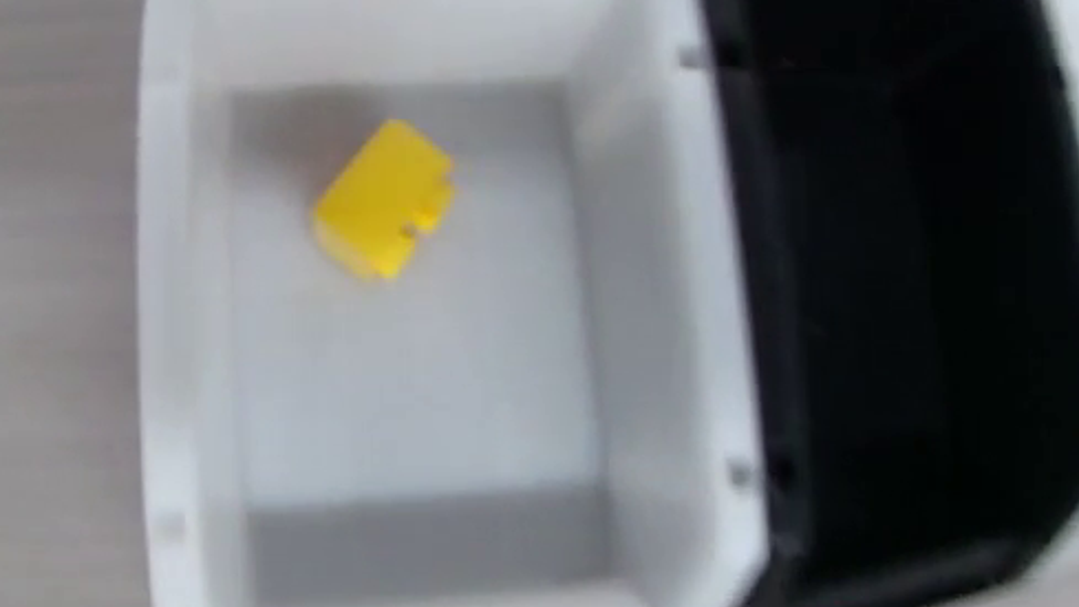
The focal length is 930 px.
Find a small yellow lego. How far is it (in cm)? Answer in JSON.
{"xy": [387, 199], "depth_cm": 22.5}
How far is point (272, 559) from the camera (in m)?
0.238
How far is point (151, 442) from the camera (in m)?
0.167
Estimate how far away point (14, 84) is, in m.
0.253
